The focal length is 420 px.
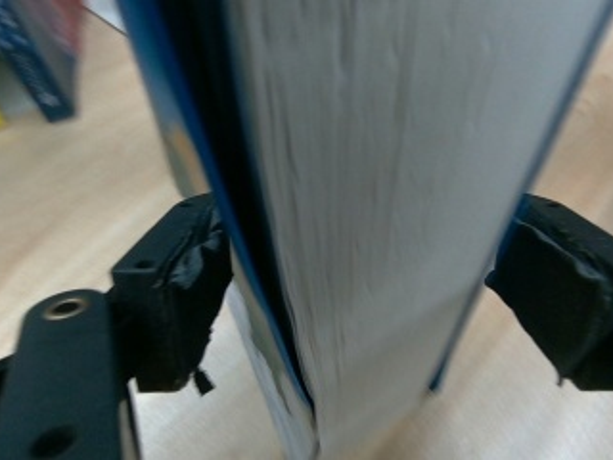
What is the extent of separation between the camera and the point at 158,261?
0.073 metres

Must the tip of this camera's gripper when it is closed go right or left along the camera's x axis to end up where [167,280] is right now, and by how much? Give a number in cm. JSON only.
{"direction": "left", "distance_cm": 4.1}

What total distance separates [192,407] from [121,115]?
0.175 metres

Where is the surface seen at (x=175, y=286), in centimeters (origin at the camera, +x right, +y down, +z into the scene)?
(-2.2, 1.0, 7.2)

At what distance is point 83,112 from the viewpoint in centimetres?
24.7

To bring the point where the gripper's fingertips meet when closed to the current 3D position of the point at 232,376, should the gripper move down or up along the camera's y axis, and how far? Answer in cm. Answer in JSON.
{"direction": "down", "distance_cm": 4.7}

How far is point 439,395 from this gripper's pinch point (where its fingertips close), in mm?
63

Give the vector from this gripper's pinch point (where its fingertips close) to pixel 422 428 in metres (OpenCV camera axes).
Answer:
(0.019, 0.060, 0.017)

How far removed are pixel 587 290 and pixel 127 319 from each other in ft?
0.259

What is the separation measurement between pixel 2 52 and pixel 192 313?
0.681 ft

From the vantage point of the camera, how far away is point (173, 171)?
0.207m

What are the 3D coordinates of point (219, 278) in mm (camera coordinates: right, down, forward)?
(-18, 10, 88)

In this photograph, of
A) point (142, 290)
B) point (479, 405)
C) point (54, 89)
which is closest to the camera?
point (142, 290)

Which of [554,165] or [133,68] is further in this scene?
[133,68]

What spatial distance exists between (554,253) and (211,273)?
6.6 cm

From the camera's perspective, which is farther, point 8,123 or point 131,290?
point 8,123

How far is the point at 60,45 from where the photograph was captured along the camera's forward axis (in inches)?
10.43

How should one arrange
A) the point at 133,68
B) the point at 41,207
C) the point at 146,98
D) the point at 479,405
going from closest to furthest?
the point at 479,405, the point at 41,207, the point at 146,98, the point at 133,68

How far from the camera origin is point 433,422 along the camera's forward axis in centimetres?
12.8

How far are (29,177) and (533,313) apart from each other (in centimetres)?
22.8

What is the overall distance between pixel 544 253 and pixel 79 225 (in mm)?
185

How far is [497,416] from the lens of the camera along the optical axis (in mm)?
128

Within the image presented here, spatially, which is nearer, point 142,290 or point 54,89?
point 142,290

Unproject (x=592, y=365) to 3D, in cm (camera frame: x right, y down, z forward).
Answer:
(5.1, 2.4, 7.1)

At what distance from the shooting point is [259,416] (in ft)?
0.437

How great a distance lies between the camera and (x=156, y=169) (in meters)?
0.212

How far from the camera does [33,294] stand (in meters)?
0.168
